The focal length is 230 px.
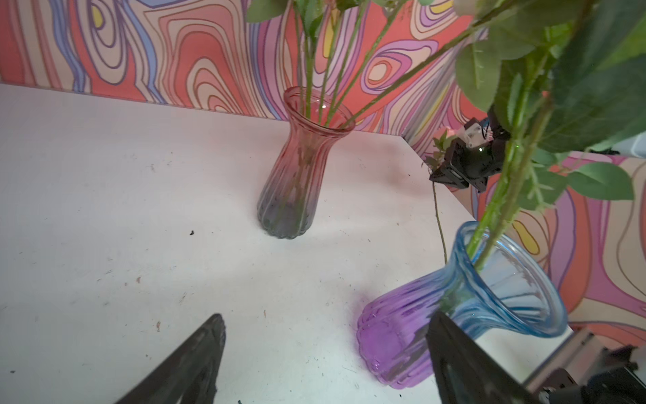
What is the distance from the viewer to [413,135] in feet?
3.083

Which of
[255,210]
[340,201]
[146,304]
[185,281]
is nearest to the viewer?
[146,304]

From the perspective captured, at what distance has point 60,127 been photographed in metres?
0.398

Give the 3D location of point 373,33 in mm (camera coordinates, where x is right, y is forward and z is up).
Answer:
(142, 635, 446)

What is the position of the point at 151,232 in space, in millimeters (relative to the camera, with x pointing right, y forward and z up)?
(-250, 335, -41)

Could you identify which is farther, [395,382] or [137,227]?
[137,227]

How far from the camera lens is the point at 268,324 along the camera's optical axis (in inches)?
12.22

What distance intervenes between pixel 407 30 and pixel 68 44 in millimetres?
799

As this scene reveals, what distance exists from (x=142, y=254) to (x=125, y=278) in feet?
0.110

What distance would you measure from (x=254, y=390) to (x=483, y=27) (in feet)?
1.247

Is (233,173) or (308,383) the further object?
(233,173)

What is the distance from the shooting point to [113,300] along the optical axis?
0.890ft

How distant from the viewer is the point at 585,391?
30.9 cm

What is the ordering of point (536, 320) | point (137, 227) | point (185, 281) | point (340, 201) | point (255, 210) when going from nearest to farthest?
point (536, 320) < point (185, 281) < point (137, 227) < point (255, 210) < point (340, 201)

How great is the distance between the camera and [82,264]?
0.283 metres

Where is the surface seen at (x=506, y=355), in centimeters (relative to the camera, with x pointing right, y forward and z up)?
(33.0, 41.1, -25.9)

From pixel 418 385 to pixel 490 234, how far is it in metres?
0.242

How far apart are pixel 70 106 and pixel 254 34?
39.2 centimetres

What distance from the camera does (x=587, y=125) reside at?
0.112m

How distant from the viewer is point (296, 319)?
1.073ft

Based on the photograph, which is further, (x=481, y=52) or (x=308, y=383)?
(x=308, y=383)

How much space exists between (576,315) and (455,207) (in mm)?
351

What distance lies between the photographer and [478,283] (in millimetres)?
179
